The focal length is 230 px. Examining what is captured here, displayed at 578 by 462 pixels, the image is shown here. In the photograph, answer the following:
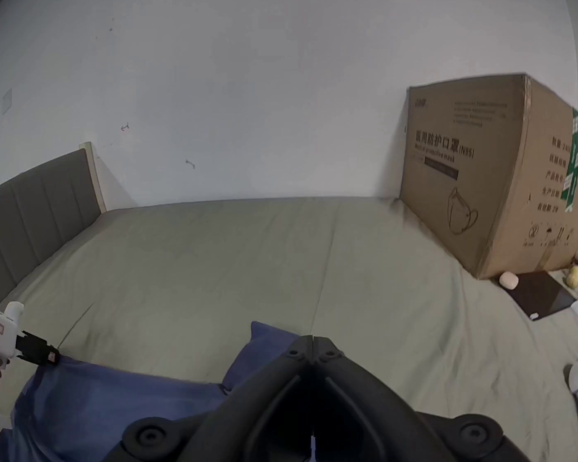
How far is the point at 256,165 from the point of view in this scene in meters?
0.967

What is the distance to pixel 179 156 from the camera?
0.953 meters

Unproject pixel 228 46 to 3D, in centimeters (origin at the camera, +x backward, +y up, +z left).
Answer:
(-74.0, 73.6, 25.8)

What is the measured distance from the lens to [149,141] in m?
0.921

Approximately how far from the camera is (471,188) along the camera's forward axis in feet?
1.569

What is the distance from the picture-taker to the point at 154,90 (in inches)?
32.05

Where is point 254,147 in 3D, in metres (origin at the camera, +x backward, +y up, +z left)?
(-0.931, 0.346, 0.146)

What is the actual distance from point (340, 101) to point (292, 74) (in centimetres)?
21.5

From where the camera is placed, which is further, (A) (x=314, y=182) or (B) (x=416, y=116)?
(A) (x=314, y=182)

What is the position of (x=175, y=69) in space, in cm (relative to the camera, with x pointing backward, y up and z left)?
(-77.6, 68.4, 49.3)

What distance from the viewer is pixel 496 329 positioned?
0.300 metres

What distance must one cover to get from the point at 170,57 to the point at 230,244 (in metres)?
0.859

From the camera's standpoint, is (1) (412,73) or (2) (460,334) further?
(1) (412,73)

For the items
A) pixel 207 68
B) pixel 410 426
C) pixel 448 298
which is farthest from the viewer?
pixel 207 68

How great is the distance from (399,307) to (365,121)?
761 mm

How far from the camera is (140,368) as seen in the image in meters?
0.291

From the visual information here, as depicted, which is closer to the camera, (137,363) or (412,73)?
(137,363)

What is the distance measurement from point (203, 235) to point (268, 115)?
1.744 feet

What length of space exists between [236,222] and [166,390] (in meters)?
0.571

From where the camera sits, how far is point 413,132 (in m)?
0.798

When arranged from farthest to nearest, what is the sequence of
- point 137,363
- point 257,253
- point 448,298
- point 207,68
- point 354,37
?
point 207,68
point 354,37
point 257,253
point 448,298
point 137,363

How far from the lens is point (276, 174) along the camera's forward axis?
0.980m

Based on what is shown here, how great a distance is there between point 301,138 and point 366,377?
943 mm
